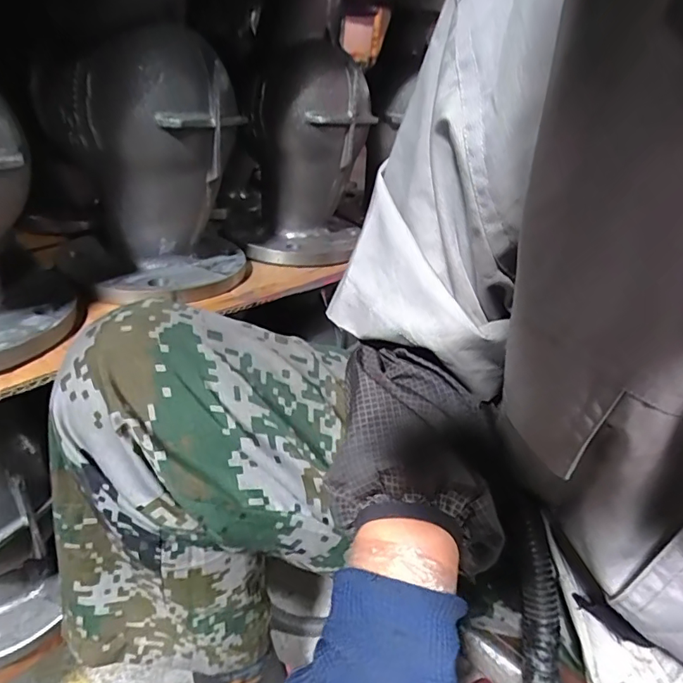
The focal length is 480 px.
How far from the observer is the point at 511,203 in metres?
0.193

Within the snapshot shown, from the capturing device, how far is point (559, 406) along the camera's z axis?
0.191m

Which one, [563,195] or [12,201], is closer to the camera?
[563,195]

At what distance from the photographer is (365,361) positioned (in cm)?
30.4

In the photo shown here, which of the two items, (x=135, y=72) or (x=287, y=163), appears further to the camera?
(x=287, y=163)

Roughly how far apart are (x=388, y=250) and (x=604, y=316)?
127 millimetres

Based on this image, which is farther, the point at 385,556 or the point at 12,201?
the point at 12,201

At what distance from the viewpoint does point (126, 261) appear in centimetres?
44.8

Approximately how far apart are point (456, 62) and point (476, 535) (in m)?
0.224

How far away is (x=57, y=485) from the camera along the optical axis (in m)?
0.339

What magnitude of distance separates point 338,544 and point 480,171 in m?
0.247

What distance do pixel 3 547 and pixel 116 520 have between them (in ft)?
0.513

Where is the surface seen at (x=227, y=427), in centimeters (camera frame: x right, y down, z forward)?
(-6.6, 5.0, 28.1)

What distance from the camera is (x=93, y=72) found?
1.111 ft

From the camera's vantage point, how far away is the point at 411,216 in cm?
26.9

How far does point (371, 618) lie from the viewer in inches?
8.35

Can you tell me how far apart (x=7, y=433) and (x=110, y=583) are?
14.3 centimetres

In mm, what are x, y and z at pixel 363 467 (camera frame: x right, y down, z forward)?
(11, 65, 247)

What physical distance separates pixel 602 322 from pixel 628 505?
3.04 inches

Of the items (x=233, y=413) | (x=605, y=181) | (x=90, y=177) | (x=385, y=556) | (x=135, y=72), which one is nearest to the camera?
(x=605, y=181)

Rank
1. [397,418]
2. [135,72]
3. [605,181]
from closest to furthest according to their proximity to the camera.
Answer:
[605,181] → [397,418] → [135,72]

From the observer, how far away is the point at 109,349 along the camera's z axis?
27.6 cm

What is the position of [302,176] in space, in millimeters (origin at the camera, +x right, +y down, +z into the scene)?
(-41, -172, 504)
